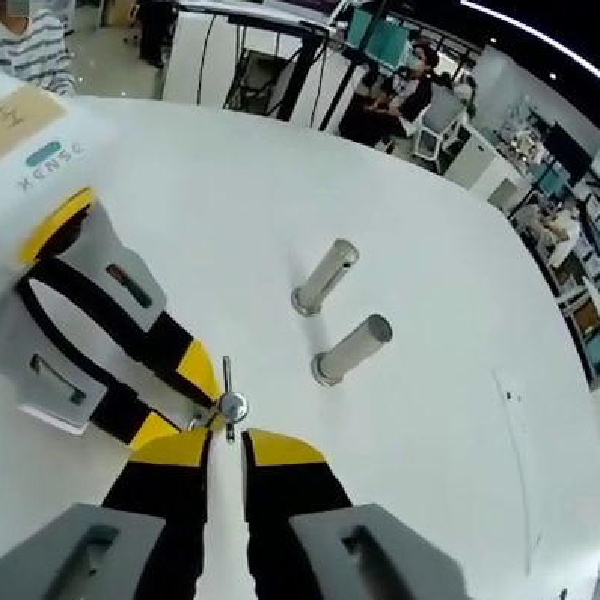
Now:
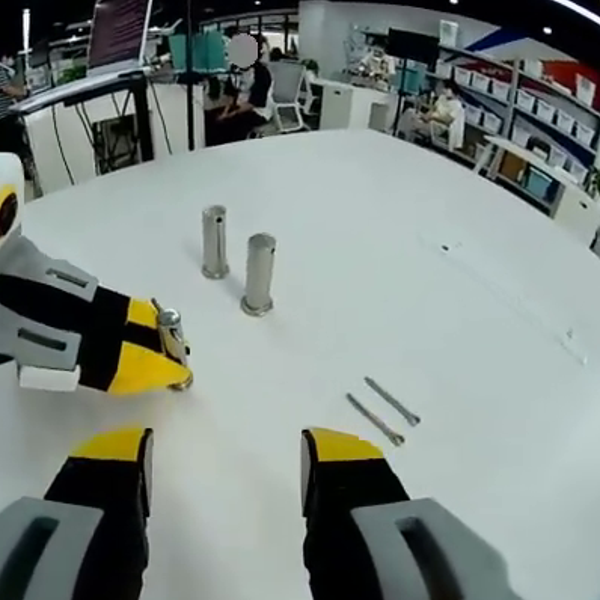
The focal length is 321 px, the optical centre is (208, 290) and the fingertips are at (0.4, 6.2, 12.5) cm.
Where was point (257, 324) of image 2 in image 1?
[318, 393]
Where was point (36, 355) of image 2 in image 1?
[44, 396]
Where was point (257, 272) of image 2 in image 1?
[352, 348]
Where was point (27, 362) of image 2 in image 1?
[30, 399]
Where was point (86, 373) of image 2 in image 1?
[100, 427]
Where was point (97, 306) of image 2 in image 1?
[150, 340]
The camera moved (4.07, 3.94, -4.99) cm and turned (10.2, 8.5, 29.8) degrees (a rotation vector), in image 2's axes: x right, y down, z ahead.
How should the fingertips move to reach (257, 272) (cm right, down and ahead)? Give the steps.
Same point in image 1: (352, 348)
Lens distortion: too large to triangulate
Estimated depth ≈ 23.2 cm
Right of the camera = (x − centre x) × depth / focal length = (257 − 208) × 23.2 / 321 = 3.5 cm
Down from the camera = (y − centre y) × depth / focal length = (272 − 290) × 23.2 / 321 = -1.3 cm
From the fingertips = (right, down, depth) − fingertips = (3.5, -1.3, 23.2) − (0.4, 6.2, 12.5) = (3.1, -7.5, 10.7) cm
Between the fingers? no
